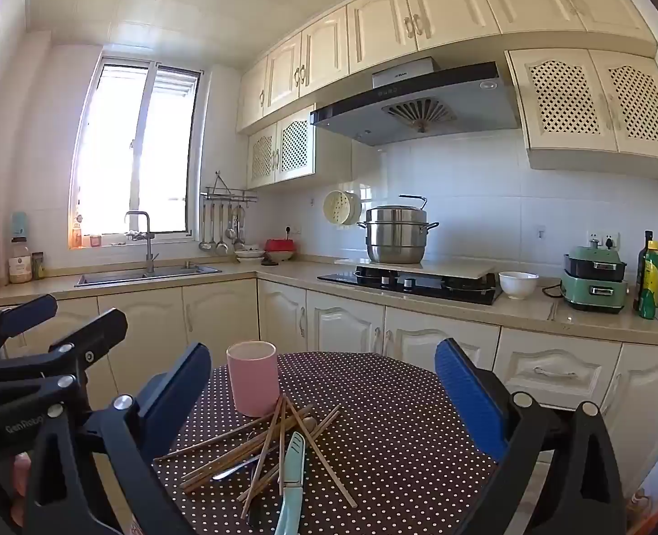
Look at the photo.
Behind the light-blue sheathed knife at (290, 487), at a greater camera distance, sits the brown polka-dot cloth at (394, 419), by 0.154 m.
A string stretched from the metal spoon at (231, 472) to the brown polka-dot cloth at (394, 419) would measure 0.264 m.
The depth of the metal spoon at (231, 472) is 0.257 m.
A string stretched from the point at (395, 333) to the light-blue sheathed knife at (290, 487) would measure 0.733 m.
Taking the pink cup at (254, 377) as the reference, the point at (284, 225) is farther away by 1.815 m.
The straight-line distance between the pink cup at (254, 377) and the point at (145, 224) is 1.533 m.
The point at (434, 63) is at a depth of 0.892 m.
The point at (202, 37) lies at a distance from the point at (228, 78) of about 0.482 m.
